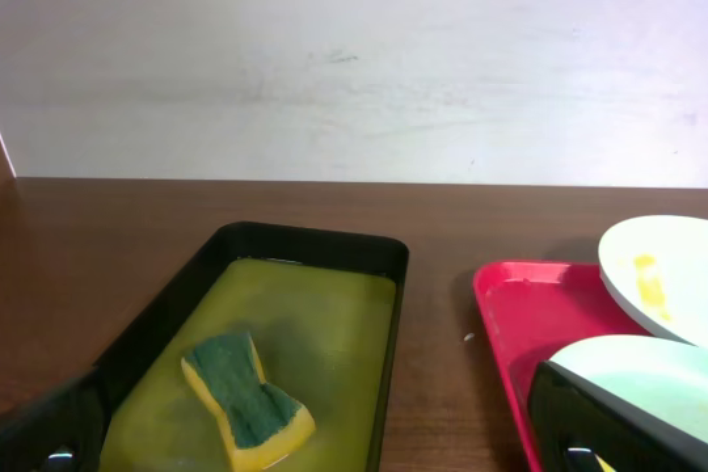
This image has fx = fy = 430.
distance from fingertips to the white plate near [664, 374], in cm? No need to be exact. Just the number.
33
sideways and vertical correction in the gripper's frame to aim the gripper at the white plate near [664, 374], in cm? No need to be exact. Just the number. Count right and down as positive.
[25, 15]
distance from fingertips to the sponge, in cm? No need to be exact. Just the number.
18
